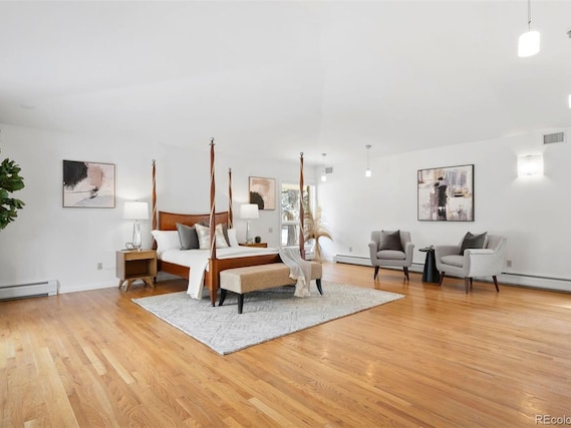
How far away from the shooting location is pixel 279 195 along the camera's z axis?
7956 mm

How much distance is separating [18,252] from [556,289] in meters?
7.91

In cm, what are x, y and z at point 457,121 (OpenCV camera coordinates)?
(246, -133, 487)

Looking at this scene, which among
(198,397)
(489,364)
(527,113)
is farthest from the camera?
(527,113)

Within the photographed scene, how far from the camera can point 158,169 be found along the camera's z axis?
5.99m

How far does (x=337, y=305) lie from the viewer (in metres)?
4.22

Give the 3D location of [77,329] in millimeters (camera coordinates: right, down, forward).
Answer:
(-2096, 1164, 3341)

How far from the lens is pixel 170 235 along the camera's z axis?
18.6 feet

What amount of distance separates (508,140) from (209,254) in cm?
521

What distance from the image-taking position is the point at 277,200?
7.91m

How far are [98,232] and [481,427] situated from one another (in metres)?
5.42

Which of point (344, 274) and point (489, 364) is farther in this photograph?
point (344, 274)

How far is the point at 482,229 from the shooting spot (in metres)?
5.98

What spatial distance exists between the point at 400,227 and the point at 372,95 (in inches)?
157

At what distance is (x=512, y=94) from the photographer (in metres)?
3.81

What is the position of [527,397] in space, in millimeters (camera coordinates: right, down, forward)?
(1494, 1136, 2104)

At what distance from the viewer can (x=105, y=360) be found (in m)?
2.60

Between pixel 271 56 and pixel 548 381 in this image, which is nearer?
pixel 548 381

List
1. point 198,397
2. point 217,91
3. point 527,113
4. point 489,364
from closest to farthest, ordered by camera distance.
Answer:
point 198,397 < point 489,364 < point 217,91 < point 527,113

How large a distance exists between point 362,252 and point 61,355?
6288 millimetres

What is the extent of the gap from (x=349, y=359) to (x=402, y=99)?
2.94 metres

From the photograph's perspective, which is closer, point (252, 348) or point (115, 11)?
point (115, 11)

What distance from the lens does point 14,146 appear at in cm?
467
